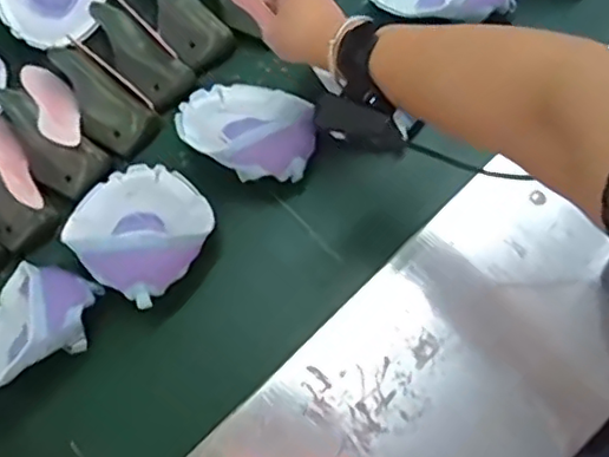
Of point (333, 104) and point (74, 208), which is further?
point (74, 208)

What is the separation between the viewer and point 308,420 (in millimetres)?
617

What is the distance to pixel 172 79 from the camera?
76.8 cm

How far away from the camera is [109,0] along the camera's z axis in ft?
2.635

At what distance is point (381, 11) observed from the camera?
0.764 meters

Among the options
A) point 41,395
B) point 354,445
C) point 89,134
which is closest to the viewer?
point 354,445

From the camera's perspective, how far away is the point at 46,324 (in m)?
0.625

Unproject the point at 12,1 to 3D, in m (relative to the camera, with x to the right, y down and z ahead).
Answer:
(-0.356, -0.277, 0.840)

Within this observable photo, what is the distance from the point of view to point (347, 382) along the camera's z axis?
62.5 cm

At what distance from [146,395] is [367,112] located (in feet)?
1.171

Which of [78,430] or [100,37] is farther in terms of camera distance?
[100,37]

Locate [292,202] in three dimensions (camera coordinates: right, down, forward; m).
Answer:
(-0.012, -0.028, 0.719)

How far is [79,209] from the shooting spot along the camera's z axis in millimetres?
717

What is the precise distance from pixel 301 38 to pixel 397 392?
12.97 inches

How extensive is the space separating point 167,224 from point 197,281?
0.220 feet

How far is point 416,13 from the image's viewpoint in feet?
2.484

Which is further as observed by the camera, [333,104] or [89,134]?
[89,134]

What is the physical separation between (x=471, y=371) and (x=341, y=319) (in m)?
0.130

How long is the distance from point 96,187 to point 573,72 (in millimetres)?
519

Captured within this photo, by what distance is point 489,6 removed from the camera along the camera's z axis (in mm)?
733

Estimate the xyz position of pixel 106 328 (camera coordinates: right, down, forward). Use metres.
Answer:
(-0.202, 0.103, 0.697)

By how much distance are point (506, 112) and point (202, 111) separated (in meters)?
0.423

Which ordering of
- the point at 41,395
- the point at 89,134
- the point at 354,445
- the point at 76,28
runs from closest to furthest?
the point at 354,445 < the point at 41,395 < the point at 89,134 < the point at 76,28
